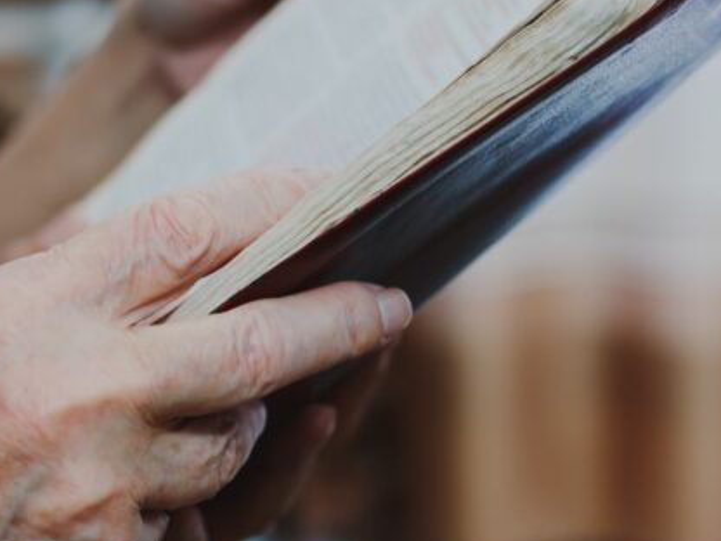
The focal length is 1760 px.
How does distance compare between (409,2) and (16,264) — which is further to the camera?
(409,2)

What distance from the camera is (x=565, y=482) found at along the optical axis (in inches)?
74.8

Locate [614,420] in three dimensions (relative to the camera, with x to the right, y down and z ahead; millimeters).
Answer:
(269, 160, 1907)

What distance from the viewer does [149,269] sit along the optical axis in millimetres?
461

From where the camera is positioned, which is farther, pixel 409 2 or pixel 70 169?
pixel 70 169

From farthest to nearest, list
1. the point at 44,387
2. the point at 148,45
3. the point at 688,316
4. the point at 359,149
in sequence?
the point at 688,316 → the point at 148,45 → the point at 359,149 → the point at 44,387

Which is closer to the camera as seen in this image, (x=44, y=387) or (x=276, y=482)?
(x=44, y=387)

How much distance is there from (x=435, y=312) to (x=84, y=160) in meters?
1.09

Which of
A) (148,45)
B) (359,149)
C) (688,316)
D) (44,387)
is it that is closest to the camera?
(44,387)

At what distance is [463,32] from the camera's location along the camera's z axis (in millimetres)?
599

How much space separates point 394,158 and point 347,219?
23mm

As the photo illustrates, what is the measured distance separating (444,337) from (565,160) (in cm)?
132

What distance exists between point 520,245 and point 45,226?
1105mm

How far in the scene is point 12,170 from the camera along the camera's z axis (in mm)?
803

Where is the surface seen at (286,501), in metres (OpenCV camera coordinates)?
(-0.03, 0.08, 0.60)

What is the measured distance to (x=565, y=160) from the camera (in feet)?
1.85

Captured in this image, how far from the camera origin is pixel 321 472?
1.54m

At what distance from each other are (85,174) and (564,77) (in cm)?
39

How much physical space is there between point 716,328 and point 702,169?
0.54 feet

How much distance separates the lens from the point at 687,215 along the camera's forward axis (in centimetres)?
183

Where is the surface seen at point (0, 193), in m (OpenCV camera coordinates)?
(-0.16, -0.04, 0.80)

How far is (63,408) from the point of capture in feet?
1.40

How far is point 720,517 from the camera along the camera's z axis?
1.87 m
